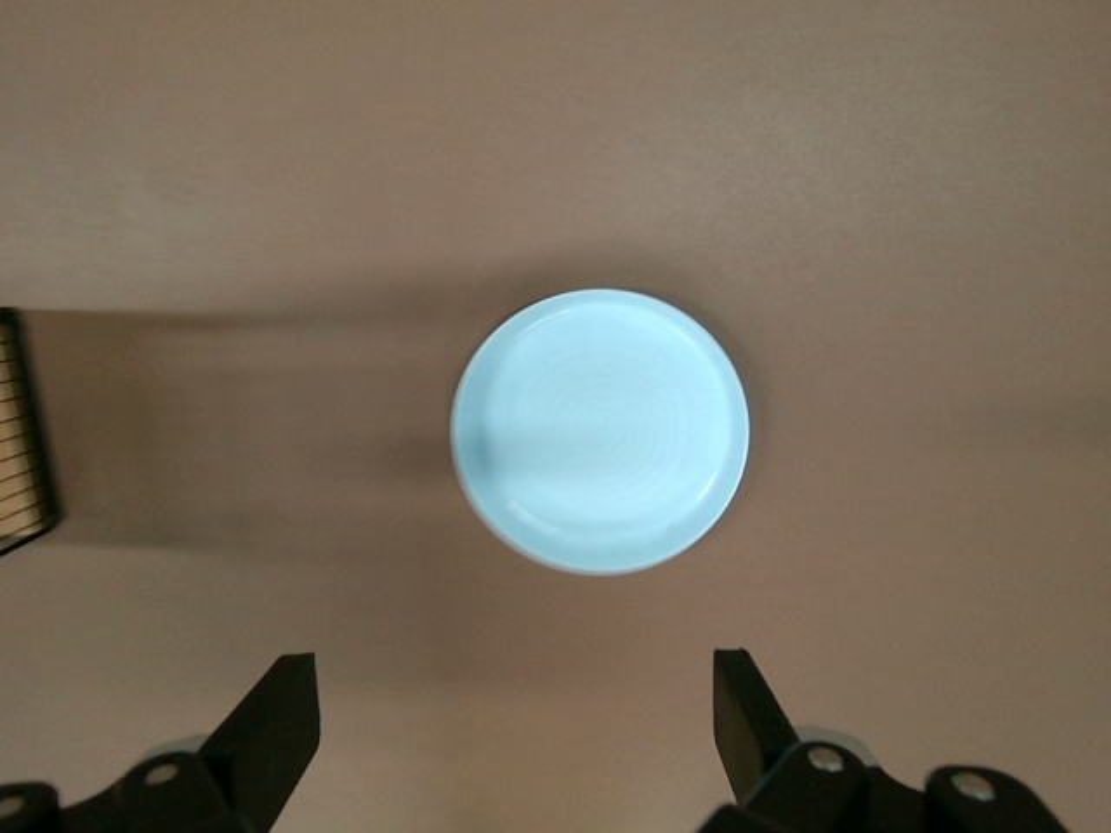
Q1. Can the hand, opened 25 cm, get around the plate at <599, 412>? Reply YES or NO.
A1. YES

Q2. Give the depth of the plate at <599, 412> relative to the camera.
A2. Roughly 435 mm

